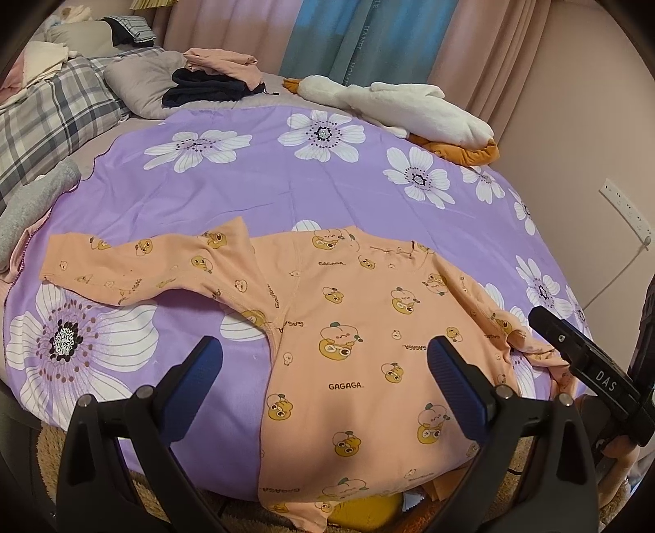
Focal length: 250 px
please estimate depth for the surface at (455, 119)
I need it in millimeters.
638 millimeters
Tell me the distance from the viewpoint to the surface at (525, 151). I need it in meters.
1.10 meters
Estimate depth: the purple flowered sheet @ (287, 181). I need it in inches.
18 inches
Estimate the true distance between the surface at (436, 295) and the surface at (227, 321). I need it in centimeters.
28 centimeters
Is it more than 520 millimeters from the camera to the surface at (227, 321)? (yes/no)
no
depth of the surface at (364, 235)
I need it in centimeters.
39 centimeters
